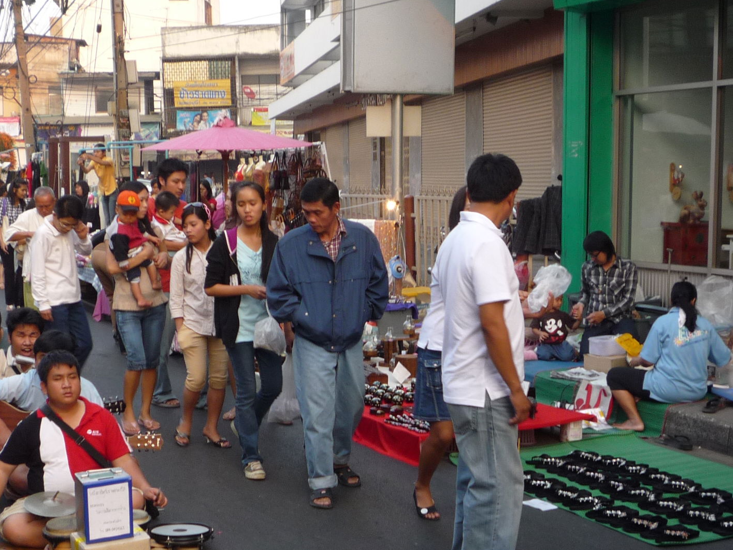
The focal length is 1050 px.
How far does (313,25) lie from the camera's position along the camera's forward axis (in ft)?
111

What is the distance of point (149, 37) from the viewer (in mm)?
65652

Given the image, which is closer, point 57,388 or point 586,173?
point 57,388

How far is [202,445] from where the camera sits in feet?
26.8

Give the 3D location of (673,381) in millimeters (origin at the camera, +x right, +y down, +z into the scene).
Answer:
(2478, 868, 8595)

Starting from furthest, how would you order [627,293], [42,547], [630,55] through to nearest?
[630,55] → [627,293] → [42,547]

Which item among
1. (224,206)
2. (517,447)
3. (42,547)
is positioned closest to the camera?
(517,447)

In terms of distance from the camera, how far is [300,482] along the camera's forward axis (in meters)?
7.15

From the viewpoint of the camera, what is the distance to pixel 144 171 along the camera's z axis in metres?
30.1

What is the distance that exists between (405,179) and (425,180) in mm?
1040

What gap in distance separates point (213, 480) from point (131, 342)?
1852 millimetres

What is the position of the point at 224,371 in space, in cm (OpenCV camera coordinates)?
(-114, 78, 831)

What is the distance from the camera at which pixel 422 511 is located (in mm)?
6361

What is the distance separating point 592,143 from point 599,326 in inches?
118

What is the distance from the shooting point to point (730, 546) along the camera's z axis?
5.91 meters

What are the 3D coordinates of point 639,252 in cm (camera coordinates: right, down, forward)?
(310, -25, 1216)

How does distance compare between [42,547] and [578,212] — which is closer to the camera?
[42,547]

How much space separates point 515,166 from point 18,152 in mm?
45511

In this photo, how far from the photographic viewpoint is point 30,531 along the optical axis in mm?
5665

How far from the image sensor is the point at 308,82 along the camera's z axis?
3296 cm

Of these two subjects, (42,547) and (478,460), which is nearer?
(478,460)

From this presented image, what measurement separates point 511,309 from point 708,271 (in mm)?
6836

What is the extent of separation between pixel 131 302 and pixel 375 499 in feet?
9.72
